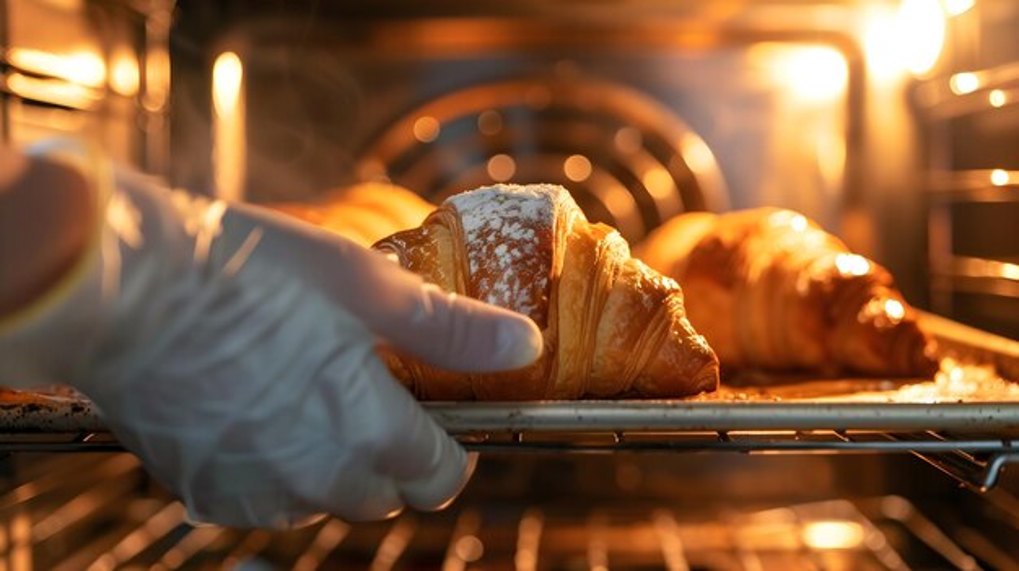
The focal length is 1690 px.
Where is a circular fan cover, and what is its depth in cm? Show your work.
Location: (554, 150)
Edges: (378, 137), (717, 166)
Span in pixels = √((717 − 378)² + (166 − 137)²) = 340 px
True span ≈ 17.8 cm
Depth = focal length × true span / span in pixels = 1690 × 17.8 / 340 = 88.5 cm
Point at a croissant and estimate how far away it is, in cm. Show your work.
Location: (560, 296)
Edges: (394, 235), (717, 378)
Span in pixels = √((717 − 394)² + (378 − 235)²) = 353 px
True span ≈ 12.9 cm
Depth = focal length × true span / span in pixels = 1690 × 12.9 / 353 = 61.8 cm
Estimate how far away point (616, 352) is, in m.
0.617
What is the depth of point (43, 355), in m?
0.535
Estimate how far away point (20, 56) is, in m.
0.739
